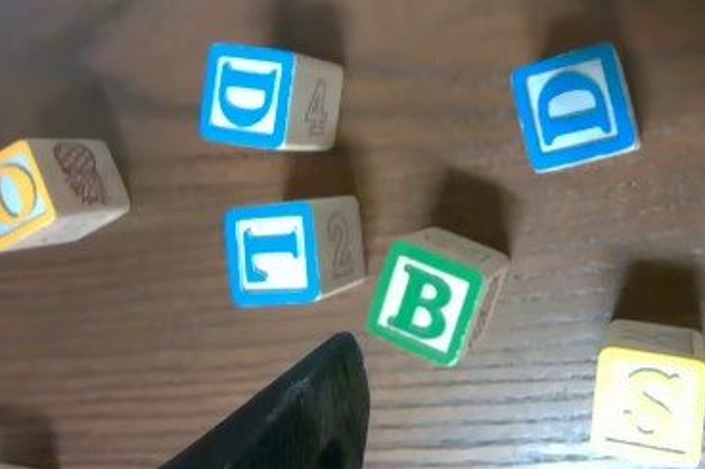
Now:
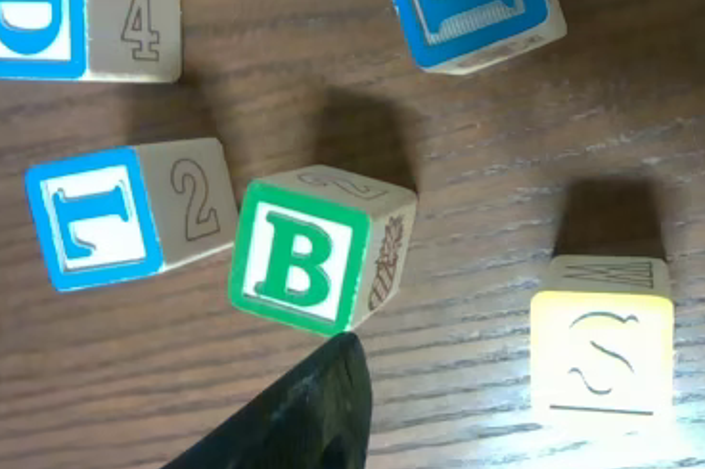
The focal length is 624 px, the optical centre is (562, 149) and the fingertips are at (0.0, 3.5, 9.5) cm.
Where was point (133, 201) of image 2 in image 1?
[304, 245]
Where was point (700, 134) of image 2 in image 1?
out of view
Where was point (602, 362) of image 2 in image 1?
[649, 408]
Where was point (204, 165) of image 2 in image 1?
[347, 218]
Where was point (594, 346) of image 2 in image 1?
[644, 395]
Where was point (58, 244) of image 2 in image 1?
[242, 270]
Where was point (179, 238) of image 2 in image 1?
[329, 275]
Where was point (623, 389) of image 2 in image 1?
[664, 431]
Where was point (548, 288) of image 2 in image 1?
[612, 344]
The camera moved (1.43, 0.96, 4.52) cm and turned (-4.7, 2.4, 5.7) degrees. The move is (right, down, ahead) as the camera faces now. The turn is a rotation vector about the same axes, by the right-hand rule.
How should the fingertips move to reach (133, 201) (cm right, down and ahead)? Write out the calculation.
Same point in image 1: (304, 245)
Lens distortion: small
Corrected for the turn = (304, 245) rotated by (4.7, -2.4, -5.7) degrees = (284, 221)
Shift in x = 284 - 133 = 151 px
Pixels from centre = 284 - 562 = -278 px
Depth = (focal length * move right - pixels from centre * move ahead) / shift = (624 * 1.43 - (-278) * 4.52) / 151 = (892.32 - (-1256.56)) / 151 = 2148.88 / 151 = 14.2 cm
Right of the camera = (x - centre x) * depth / focal length = (133 - 562) * 14.2 / 624 = -9.8 cm
Down from the camera = (y - centre y) * depth / focal length = (201 - 149) * 14.2 / 624 = 1.2 cm
Offset = (right, down, depth) - fingertips = (-9.8, 1.2, 14.2) - (0.0, 3.5, 9.5) = (-9.8, -2.3, 4.7) cm
Between the fingers? no
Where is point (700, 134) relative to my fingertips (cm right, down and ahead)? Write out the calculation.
Same point in image 1: out of view, so can't triangulate
Estimated depth: about 15.3 cm
Right of the camera = (x - centre x) * depth / focal length = (700 - 562) * 15.3 / 624 = 3.4 cm
Down from the camera = (y - centre y) * depth / focal length = (134 - 149) * 15.3 / 624 = -0.4 cm
Offset = (right, down, depth) - fingertips = (3.4, -0.4, 15.3) - (0.0, 3.5, 9.5) = (3.4, -3.9, 5.8) cm
Between the fingers? no
